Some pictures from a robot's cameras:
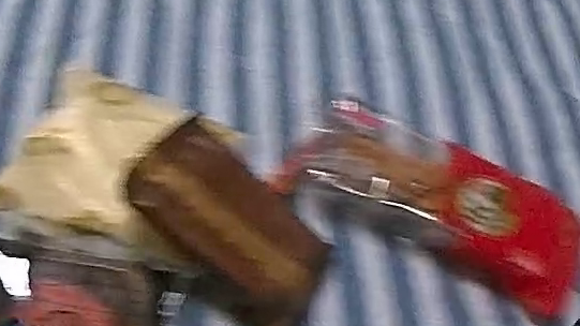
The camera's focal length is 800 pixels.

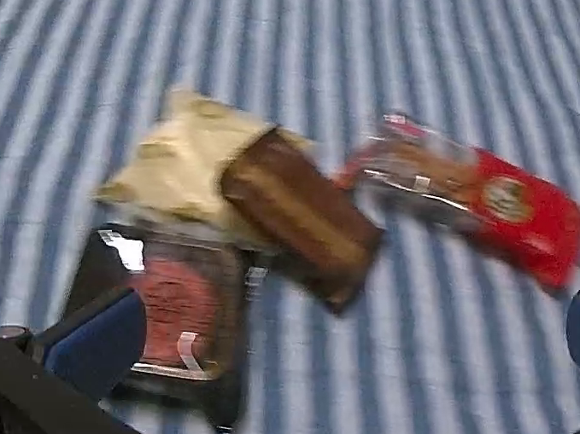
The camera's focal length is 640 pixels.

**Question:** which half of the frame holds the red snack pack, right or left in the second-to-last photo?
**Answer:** right

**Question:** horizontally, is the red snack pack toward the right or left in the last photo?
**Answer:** right

